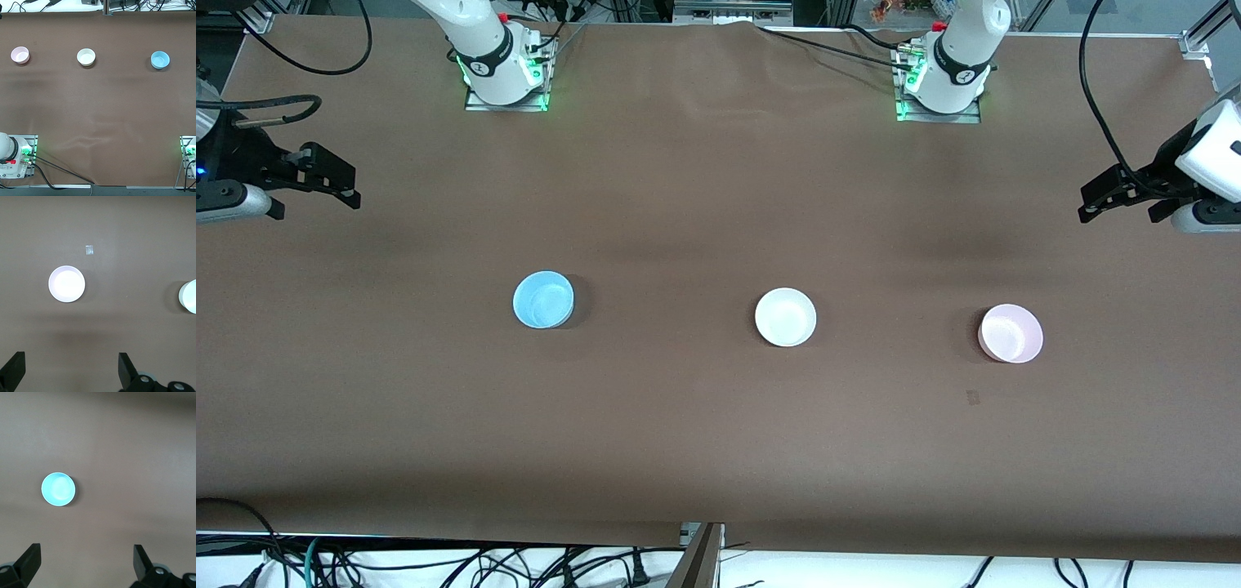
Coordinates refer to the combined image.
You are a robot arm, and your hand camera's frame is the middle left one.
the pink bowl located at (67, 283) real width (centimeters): 12.5
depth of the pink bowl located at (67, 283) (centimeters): 55.1
